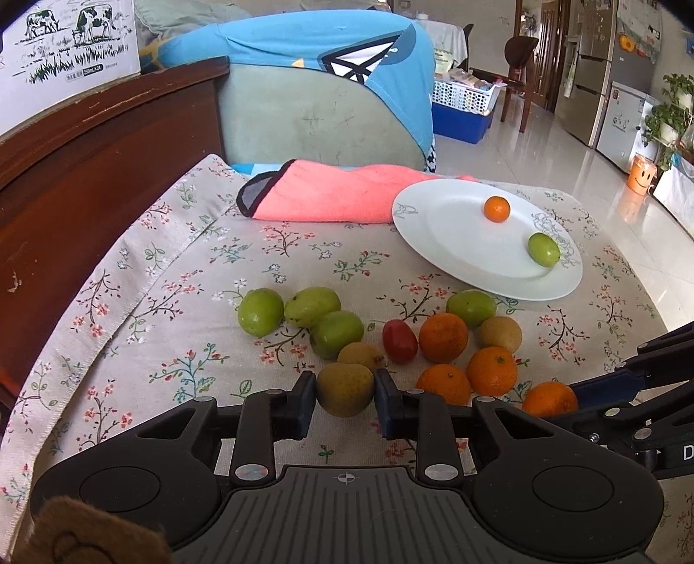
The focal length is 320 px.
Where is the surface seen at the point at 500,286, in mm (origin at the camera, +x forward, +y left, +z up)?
(238, -121, 11)

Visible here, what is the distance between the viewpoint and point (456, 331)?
19.2cm

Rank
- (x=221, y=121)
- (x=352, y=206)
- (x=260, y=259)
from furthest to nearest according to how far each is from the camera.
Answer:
(x=221, y=121) > (x=352, y=206) > (x=260, y=259)

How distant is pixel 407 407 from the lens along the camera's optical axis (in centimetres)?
10.5

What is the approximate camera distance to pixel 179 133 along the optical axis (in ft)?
1.057

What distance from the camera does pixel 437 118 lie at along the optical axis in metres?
1.595

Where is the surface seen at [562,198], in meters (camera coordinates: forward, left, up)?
(0.408, -0.335, 0.158)

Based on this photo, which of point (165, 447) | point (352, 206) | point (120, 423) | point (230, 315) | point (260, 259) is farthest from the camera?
point (352, 206)

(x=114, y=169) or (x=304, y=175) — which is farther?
(x=304, y=175)

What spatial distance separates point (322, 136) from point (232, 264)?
0.900 feet

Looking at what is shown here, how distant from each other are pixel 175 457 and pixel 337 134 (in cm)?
46.5

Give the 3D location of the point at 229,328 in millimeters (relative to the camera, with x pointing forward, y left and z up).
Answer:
(220, 84, -20)

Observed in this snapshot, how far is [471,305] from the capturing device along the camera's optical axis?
0.688 ft

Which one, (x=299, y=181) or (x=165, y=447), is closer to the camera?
(x=165, y=447)

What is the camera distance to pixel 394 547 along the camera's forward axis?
0.041 meters

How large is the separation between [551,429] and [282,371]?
0.523 feet

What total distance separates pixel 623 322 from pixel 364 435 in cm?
27.0

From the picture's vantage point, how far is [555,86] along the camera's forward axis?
3.010m

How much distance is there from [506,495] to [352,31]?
478 mm

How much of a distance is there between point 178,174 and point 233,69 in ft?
0.640

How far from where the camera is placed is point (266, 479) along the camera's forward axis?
0.191 ft

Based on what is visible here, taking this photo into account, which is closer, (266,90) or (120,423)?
(120,423)

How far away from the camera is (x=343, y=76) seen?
36.7 cm
